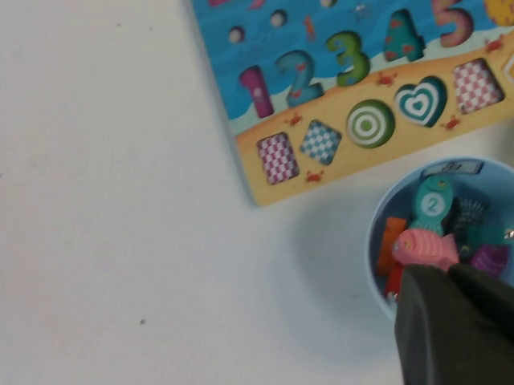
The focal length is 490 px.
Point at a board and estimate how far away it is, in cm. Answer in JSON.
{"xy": [336, 87], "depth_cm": 36.3}
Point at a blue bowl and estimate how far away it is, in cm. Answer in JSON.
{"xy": [480, 178], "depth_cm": 33.5}
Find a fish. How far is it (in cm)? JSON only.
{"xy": [418, 246], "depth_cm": 31.9}
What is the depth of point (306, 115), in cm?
36.3
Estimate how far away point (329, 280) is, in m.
0.358
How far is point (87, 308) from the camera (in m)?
0.367
